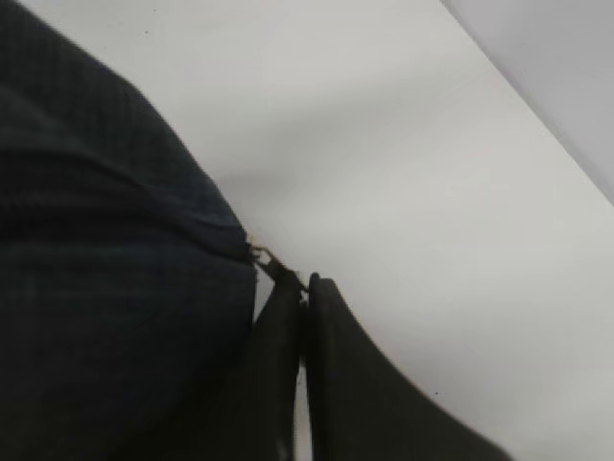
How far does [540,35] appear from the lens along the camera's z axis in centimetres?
30.1

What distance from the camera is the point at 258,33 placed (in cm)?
32.8

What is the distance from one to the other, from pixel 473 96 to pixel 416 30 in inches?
2.71

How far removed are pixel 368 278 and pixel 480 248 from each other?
70mm

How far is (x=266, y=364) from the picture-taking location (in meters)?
0.080

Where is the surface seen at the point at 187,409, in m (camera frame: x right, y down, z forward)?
(-0.017, 0.028, 0.068)

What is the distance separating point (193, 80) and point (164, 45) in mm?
34

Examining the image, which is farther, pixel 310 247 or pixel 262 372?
pixel 310 247

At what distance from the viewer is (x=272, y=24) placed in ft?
1.094

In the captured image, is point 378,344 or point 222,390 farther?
point 378,344

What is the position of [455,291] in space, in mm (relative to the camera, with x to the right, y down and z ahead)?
(79, 43, 257)

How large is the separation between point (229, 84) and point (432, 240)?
0.525 ft

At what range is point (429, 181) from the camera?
288 mm

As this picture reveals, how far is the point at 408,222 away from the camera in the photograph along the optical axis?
27.3 centimetres

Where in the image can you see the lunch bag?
(105, 278)

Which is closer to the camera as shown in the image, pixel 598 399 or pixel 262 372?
pixel 262 372

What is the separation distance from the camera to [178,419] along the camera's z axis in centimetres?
6.5

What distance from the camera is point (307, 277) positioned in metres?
0.249
